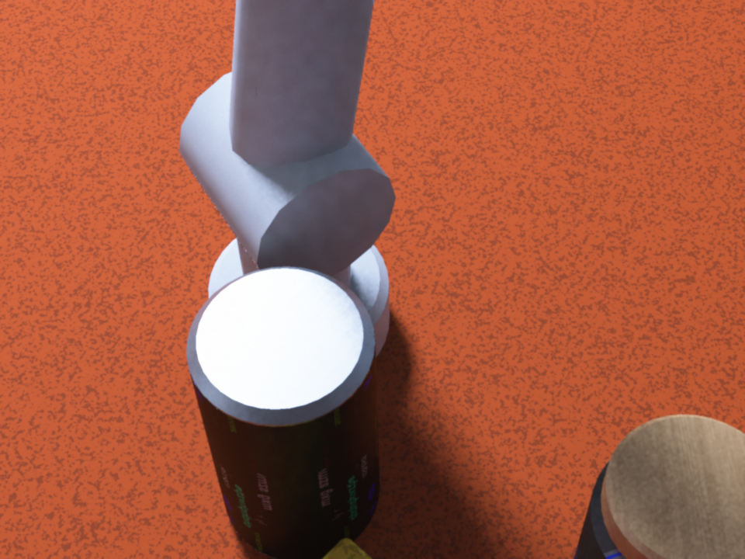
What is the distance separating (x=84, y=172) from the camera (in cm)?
63.7

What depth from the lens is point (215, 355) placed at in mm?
426

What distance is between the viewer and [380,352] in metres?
0.570

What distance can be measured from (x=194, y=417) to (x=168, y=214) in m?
0.118

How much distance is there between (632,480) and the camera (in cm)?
38.7

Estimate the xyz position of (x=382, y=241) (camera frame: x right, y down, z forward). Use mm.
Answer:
(5, -18, 608)

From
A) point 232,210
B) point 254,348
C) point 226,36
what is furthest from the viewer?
point 226,36

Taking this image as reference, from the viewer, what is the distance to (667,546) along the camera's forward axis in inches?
14.71

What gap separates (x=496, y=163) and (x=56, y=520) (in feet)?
0.914

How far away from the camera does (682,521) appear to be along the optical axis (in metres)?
0.378

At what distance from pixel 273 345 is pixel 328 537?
0.105 m

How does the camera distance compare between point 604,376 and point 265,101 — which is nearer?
point 265,101

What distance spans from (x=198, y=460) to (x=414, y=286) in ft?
0.437

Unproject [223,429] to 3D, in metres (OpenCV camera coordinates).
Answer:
(-0.052, 0.052, 0.431)

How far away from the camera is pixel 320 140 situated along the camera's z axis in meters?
0.452

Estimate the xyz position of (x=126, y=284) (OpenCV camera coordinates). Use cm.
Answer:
(-11.8, 0.2, 59.5)

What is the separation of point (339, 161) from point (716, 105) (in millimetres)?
282

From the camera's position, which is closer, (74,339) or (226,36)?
(74,339)

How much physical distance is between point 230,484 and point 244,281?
0.081 metres

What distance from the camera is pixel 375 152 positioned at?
64.2 cm

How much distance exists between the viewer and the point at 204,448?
21.36 inches

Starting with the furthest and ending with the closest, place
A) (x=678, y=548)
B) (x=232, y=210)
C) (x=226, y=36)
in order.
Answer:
(x=226, y=36)
(x=232, y=210)
(x=678, y=548)
